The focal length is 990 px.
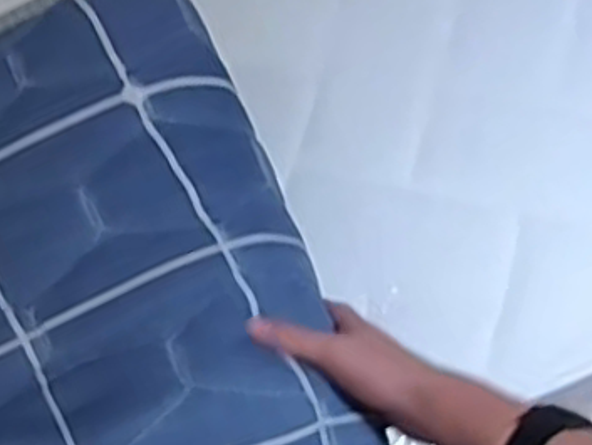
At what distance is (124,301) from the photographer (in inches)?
27.61

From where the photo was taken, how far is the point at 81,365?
2.209 feet

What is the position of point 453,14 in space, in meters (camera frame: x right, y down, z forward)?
(0.153, -0.209, 1.075)

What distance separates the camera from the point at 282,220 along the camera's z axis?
775mm

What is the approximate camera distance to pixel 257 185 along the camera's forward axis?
773 mm

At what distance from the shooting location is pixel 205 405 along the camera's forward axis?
64.6 centimetres

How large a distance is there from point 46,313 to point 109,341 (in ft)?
0.185

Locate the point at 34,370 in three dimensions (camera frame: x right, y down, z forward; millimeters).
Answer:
(-187, 104, 678)

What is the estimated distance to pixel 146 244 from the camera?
0.717 m

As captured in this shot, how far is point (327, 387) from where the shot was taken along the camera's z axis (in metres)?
0.671

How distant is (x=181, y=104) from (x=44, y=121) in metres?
0.108

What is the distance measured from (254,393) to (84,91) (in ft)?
0.919

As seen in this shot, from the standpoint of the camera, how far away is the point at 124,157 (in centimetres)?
74.4

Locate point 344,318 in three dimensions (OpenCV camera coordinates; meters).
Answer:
(0.033, 0.072, 0.741)

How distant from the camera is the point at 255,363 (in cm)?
66.8
